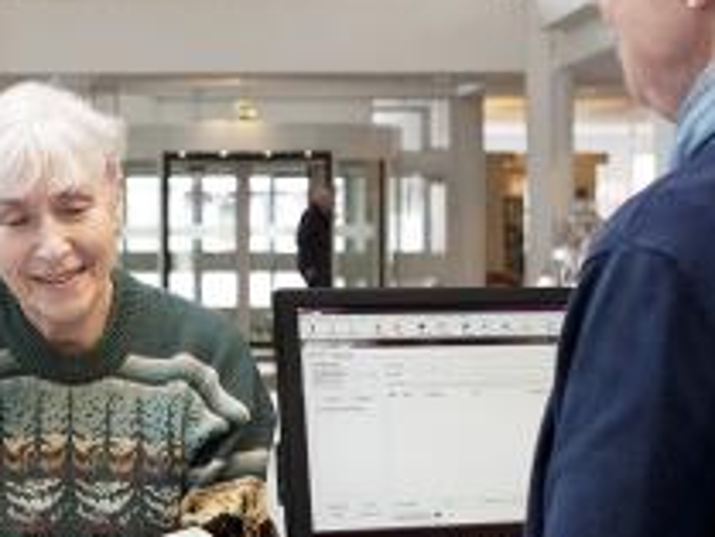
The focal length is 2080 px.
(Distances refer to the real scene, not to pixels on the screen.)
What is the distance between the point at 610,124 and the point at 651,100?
3339cm

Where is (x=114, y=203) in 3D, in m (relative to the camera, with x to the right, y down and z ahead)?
(-0.31, -0.08, 2.69)

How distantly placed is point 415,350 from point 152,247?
21.1 meters

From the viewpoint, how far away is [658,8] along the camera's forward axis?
1.49 metres

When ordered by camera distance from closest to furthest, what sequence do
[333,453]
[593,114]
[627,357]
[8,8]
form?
[627,357]
[333,453]
[8,8]
[593,114]

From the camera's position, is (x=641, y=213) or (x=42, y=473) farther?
(x=42, y=473)

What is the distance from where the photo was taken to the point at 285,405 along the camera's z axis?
256cm

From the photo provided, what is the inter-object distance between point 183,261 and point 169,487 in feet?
68.6

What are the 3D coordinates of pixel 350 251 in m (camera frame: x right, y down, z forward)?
(-0.08, -0.20, 24.42)

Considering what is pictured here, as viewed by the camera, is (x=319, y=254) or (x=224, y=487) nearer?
(x=224, y=487)

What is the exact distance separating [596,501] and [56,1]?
2038cm

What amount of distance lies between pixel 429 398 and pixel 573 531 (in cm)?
127

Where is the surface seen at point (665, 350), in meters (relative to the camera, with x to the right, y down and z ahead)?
(0.19, 0.05, 1.35)

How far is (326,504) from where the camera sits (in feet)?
8.45

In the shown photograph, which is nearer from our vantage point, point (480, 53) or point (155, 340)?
point (155, 340)

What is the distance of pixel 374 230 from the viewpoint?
24435mm

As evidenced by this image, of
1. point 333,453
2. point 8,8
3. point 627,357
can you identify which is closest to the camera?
point 627,357

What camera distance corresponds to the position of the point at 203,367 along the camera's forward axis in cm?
269

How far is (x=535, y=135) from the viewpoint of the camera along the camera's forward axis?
22284 mm

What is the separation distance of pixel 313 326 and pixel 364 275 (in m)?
21.8

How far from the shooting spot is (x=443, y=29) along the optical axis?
21776 millimetres

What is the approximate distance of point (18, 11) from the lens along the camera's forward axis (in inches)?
832

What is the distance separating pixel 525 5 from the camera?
2175 centimetres
